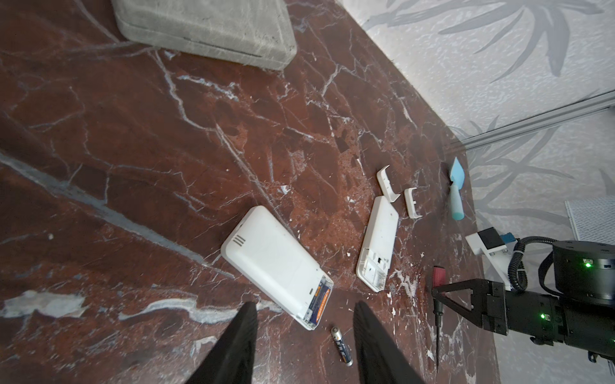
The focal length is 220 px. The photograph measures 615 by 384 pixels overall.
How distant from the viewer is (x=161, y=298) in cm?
15.7

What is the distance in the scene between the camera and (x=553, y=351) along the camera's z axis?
553mm

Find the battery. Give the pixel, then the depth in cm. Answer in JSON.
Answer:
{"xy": [319, 299], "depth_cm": 23.2}

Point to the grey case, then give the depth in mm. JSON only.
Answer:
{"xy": [206, 29], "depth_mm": 183}

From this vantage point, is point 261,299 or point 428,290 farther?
point 428,290

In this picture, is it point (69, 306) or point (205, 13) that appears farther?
point (205, 13)

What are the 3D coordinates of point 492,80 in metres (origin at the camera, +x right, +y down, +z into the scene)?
(0.496, -0.277, 0.574)

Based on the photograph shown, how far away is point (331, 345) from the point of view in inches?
9.68

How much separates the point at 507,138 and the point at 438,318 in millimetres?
674

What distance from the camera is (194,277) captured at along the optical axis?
0.567 ft

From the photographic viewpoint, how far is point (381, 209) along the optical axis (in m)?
0.332

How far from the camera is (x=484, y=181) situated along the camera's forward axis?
752 mm

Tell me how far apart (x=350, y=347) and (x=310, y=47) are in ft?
1.260

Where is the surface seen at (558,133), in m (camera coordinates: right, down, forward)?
(0.754, -0.161, 0.643)

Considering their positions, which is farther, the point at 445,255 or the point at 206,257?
the point at 445,255

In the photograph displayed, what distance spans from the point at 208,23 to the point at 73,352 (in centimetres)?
23.5

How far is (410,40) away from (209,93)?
49.9 centimetres

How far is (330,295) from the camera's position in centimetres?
25.9

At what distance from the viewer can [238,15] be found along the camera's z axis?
0.666 feet

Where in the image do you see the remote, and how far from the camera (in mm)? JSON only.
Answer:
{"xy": [272, 262], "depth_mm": 200}
